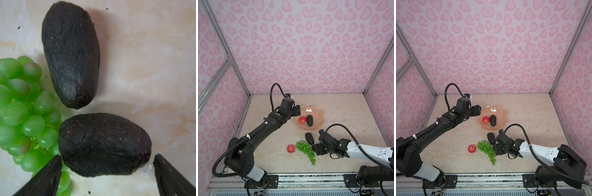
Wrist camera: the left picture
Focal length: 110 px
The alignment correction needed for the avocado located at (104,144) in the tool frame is 0.001 m left and 0.020 m up.
